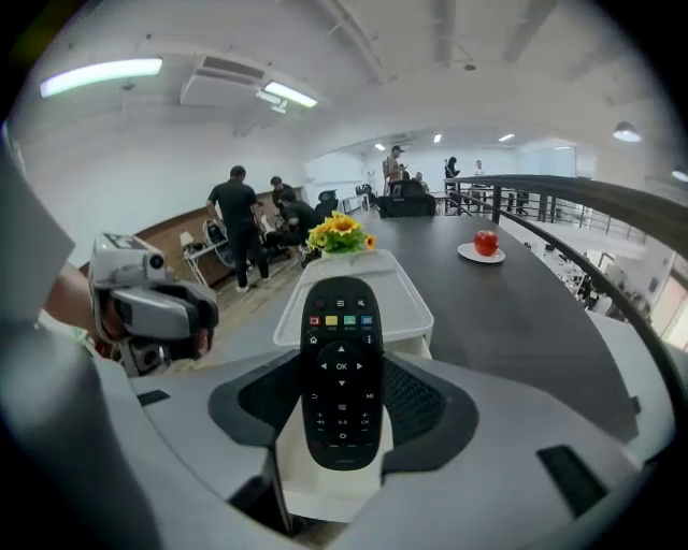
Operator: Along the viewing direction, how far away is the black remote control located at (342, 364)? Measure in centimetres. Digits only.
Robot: 9
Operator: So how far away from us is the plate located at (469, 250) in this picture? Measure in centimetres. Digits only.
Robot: 47
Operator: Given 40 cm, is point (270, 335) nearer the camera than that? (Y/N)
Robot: Y
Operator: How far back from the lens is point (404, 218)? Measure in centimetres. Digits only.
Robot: 107
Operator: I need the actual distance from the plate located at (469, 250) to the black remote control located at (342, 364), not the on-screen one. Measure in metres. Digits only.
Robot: 0.59
